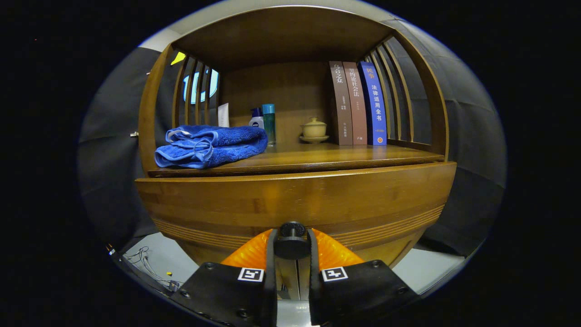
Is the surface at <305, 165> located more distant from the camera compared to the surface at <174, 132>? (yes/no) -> no
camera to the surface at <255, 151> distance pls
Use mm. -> 273
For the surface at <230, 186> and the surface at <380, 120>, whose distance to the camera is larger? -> surface at <380, 120>
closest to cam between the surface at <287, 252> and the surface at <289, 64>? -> surface at <287, 252>
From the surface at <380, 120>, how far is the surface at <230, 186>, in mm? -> 353
